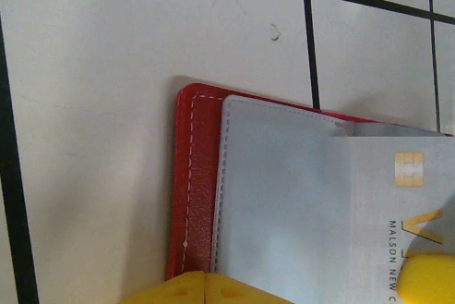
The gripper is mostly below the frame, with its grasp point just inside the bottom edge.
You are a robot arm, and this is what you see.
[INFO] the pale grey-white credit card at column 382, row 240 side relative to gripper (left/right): Right.
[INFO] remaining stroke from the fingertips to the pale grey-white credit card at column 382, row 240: 2.5 cm.
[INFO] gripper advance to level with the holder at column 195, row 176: 1.3 cm.
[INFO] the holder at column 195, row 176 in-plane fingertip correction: Left: 0.1 cm; up: 2.7 cm.
